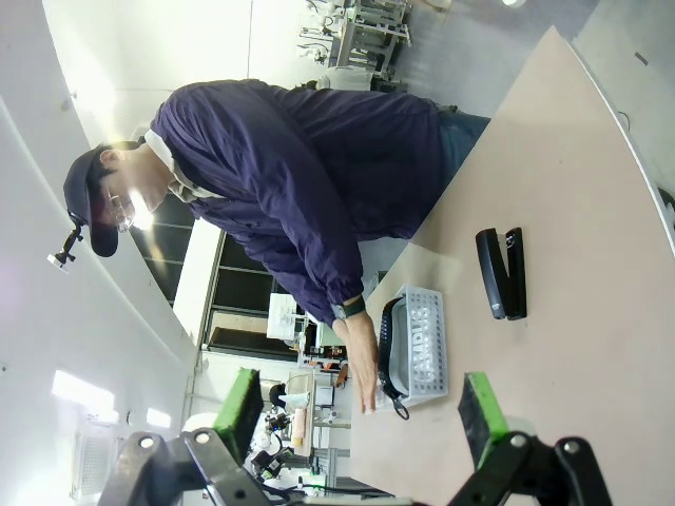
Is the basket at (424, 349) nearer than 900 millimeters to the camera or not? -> Yes.
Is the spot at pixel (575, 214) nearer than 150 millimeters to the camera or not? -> No.
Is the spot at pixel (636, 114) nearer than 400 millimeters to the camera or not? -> No.
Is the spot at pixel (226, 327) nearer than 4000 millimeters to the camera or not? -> No.
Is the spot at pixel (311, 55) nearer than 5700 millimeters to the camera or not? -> Yes.
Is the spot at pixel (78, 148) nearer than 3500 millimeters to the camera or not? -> Yes.
